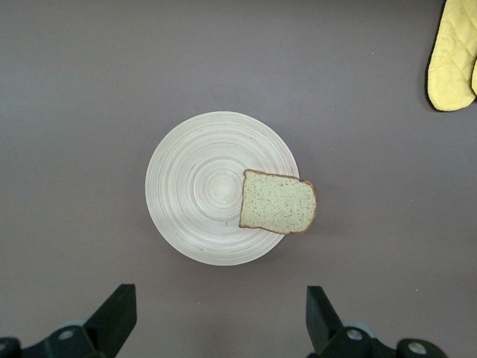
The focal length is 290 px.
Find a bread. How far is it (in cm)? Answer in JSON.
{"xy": [279, 203], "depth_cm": 53.7}
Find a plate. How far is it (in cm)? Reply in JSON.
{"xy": [199, 162], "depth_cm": 57.3}
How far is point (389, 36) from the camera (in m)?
0.54
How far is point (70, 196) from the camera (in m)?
0.60
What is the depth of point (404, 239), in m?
0.58
